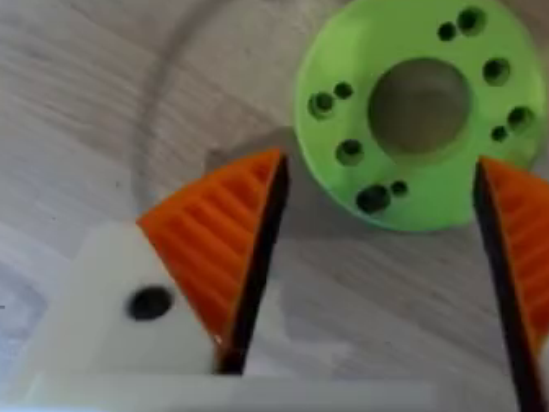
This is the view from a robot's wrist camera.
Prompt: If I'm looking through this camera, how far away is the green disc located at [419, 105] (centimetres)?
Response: 21.6

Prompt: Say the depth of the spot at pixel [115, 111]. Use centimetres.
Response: 23.7

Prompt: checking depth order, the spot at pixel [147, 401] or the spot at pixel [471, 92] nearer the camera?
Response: spot at pixel [147, 401]

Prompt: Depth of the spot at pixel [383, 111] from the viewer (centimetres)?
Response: 21.8

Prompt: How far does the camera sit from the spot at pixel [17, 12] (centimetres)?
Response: 23.1

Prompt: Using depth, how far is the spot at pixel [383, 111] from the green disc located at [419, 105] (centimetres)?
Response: 1.4

